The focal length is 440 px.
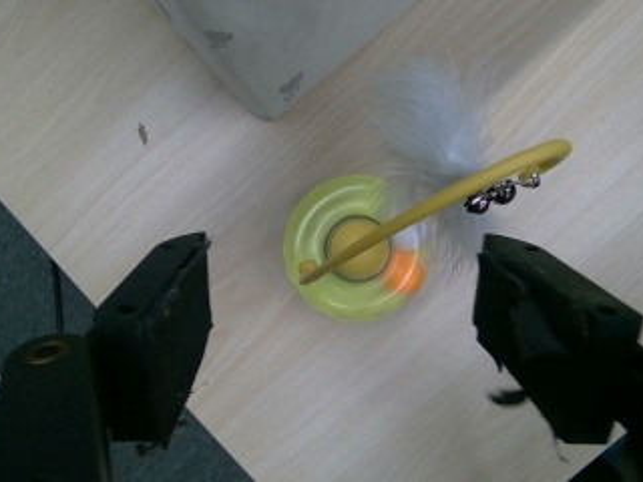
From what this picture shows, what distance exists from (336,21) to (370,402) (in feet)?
0.808

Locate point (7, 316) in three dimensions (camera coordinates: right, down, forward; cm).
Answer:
(-71.9, 17.2, 96.6)

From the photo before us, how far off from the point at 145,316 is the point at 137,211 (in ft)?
0.867

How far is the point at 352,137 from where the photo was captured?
0.303m

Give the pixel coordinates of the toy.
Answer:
[354,258]

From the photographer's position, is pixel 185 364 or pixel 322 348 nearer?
pixel 185 364

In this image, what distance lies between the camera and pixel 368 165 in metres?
0.303

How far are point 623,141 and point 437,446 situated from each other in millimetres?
245

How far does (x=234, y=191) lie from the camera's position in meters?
0.307

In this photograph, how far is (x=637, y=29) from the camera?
0.295 meters

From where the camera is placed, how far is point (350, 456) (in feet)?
1.022

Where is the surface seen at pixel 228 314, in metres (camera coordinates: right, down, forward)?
(-0.067, 0.053, 0.310)

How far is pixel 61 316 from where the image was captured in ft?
3.152

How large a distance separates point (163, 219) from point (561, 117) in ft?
0.932

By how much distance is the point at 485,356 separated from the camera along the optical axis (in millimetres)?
306

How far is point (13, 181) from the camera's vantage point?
0.311 meters

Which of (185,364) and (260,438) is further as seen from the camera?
(260,438)

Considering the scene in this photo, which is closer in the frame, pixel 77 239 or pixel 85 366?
pixel 85 366
